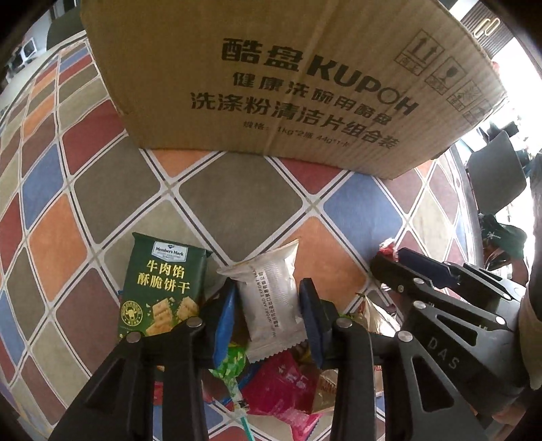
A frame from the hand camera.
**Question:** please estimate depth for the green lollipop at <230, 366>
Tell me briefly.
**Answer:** Estimated at 97 millimetres.

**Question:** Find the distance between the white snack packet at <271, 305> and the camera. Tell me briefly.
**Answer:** Roughly 106 millimetres from the viewpoint.

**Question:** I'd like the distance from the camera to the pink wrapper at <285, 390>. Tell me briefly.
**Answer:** Roughly 94 millimetres.

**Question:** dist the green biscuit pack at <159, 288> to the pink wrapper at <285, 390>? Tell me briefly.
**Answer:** Straight line: 91 millimetres.

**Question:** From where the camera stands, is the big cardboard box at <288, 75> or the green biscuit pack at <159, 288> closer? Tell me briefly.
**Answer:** The big cardboard box, I think.

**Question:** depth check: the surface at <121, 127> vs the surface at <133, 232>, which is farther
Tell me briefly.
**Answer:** My answer is the surface at <121, 127>.

